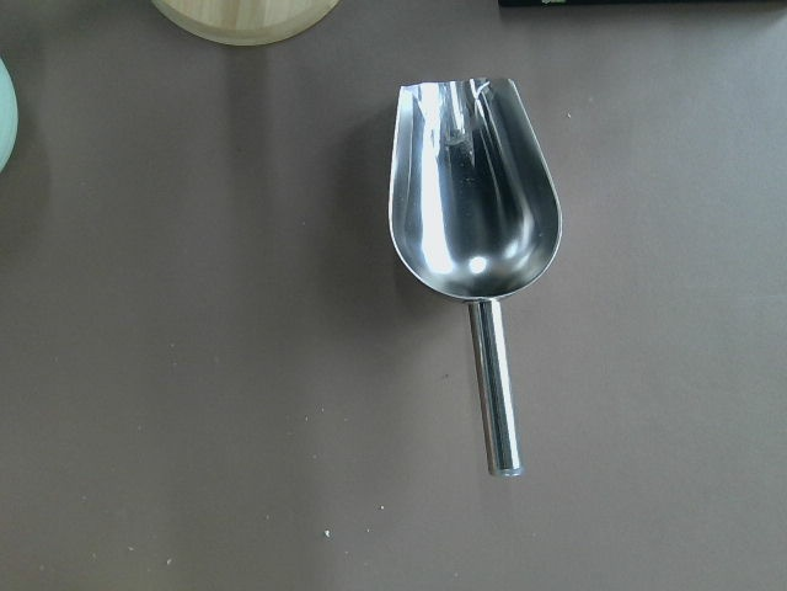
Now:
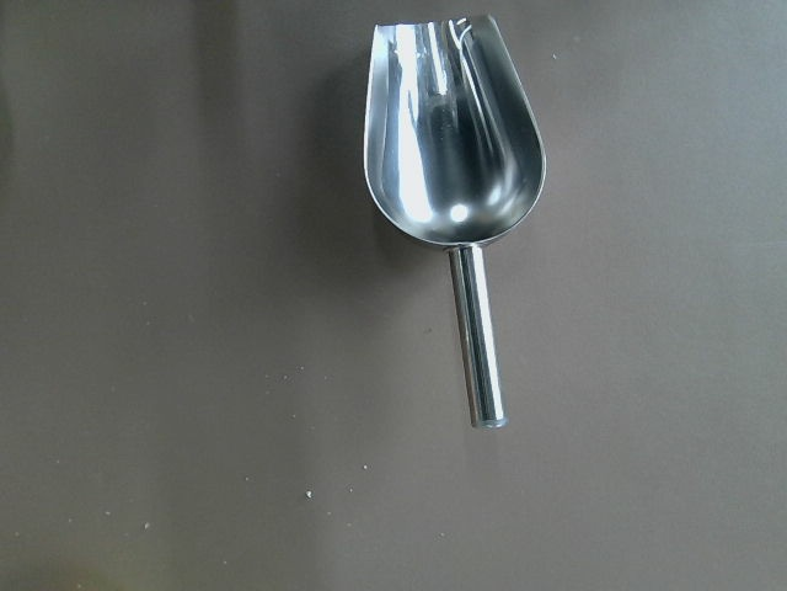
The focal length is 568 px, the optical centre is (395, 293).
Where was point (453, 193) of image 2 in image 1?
[472, 245]
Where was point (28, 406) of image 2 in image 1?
[56, 443]
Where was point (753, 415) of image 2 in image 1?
[757, 462]
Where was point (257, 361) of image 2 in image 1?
[280, 402]
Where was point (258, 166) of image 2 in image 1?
[285, 214]
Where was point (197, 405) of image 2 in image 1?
[220, 444]
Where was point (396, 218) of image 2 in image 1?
[418, 270]
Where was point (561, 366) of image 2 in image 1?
[573, 412]
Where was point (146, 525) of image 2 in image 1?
[169, 561]
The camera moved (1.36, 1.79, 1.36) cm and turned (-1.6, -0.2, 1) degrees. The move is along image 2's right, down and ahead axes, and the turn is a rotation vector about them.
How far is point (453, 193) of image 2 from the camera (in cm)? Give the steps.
Same point in image 1: (472, 245)
Lens distortion: small
Without the rotation = (472, 245) rotated by (1.6, 0.2, -1) degrees = (473, 228)
Shift in y = 228 − 193 = 35 px
Pixels from centre = 228 − 293 = -65 px
Depth = (focal length × move down − pixels from centre × move ahead) / shift = (568 × 1.79 − (-65) × 1.36) / 35 = (1016.72 − (-88.4)) / 35 = 1105.12 / 35 = 31.6 cm
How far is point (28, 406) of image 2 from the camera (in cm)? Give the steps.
Same point in image 1: (56, 443)
Lens distortion: small
Without the rotation = (56, 443) rotated by (1.6, 0.2, -1) degrees = (64, 432)
Shift in x = 64 − 28 = 36 px
Pixels from centre = 64 − 395 = -331 px
Depth = (focal length × move right − pixels from centre × move ahead) / shift = (568 × 1.36 − (-331) × 1.36) / 36 = (772.48 − (-450.16)) / 36 = 1222.64 / 36 = 34.0 cm
